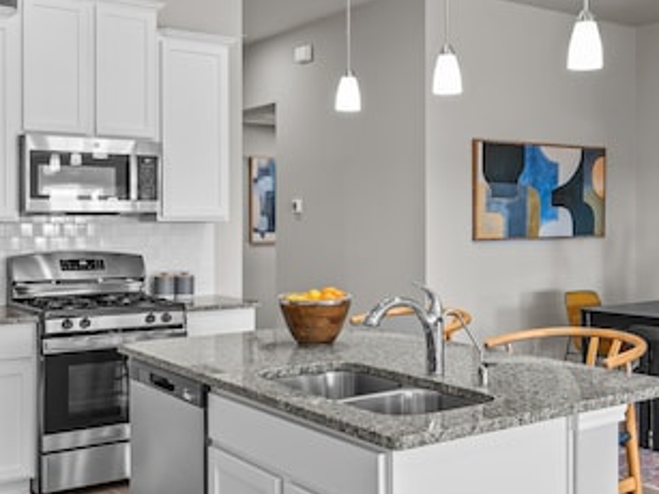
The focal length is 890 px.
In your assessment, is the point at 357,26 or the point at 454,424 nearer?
the point at 454,424

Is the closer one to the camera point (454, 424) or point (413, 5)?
point (454, 424)

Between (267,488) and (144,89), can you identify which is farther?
(144,89)

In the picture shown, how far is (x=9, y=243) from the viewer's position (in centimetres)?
457

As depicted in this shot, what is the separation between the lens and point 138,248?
4.92m

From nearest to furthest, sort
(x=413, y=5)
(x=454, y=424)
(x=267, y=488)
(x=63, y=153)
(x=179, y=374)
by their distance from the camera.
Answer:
(x=454, y=424) < (x=267, y=488) < (x=179, y=374) < (x=63, y=153) < (x=413, y=5)

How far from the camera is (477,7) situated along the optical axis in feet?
20.2

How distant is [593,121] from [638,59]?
771 millimetres

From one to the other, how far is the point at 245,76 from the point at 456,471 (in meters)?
6.29

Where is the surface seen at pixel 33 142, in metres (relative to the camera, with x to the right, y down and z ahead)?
(-1.41, -0.50, 4.28)

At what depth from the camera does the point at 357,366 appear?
269 cm

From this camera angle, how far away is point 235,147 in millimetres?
5050

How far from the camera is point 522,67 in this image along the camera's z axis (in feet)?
21.0

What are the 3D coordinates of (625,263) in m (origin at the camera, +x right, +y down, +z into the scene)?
(2.40, 0.13, 7.11)

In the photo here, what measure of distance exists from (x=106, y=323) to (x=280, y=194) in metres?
3.29

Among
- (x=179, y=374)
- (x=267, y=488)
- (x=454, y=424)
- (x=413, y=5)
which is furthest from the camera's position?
(x=413, y=5)

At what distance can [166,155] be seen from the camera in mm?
4719

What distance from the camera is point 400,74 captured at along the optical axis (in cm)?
606

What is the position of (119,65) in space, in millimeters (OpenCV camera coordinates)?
(-1059, -917, 4521)

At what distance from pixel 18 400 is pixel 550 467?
2.76 metres

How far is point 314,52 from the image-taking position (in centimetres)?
696

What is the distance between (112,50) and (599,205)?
13.3ft

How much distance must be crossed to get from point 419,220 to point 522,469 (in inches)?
152
